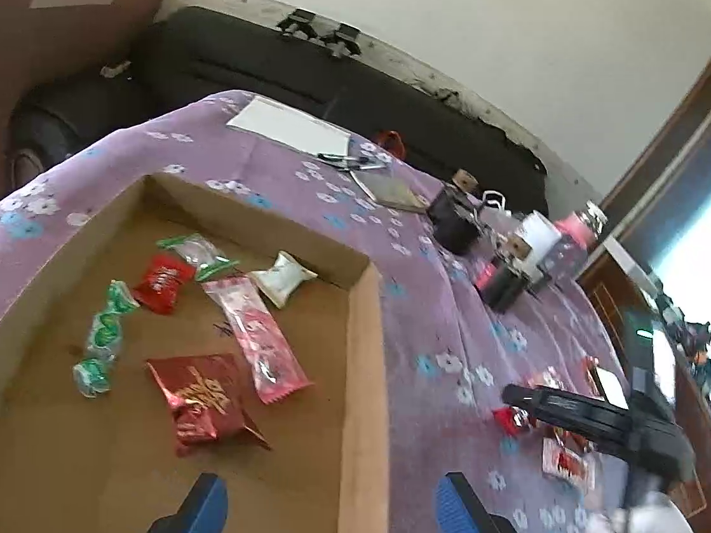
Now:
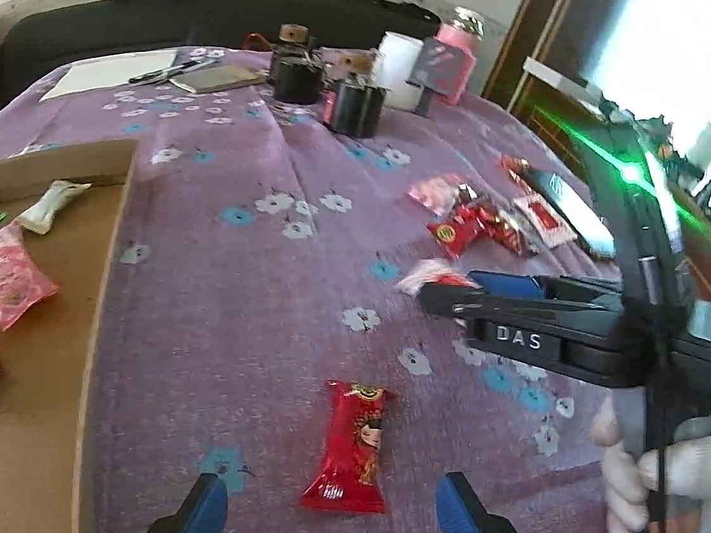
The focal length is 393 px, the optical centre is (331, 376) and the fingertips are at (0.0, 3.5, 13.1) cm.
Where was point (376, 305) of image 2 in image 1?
[505, 473]
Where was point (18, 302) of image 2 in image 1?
[276, 377]
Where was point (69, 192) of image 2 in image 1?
[303, 276]
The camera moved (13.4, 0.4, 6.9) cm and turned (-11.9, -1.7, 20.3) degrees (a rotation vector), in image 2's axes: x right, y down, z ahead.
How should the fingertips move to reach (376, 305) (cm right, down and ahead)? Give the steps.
In image 1: (505, 473)
Lens distortion: too large to triangulate
Depth by eye ≈ 22.7 cm
Right of the camera = (x - centre x) * depth / focal length = (376 - 331) * 22.7 / 393 = 2.6 cm
Down from the camera = (y - centre y) * depth / focal length = (305 - 376) * 22.7 / 393 = -4.1 cm
Offset = (right, down, depth) - fingertips = (2.6, -4.1, 22.7) - (0.0, 3.5, 13.1) = (2.6, -7.6, 9.6) cm
Would the fingertips close on that exact spot? no
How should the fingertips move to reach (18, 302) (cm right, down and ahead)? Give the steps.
In image 1: (276, 377)
Lens distortion: too large to triangulate
Depth by eye ≈ 15.4 cm
Right of the camera ≈ -16.4 cm
Down from the camera ≈ -3.9 cm
Offset = (right, down, depth) - fingertips = (-16.4, -3.9, 15.4) - (0.0, 3.5, 13.1) = (-16.4, -7.4, 2.3) cm
Would the fingertips close on that exact spot? no
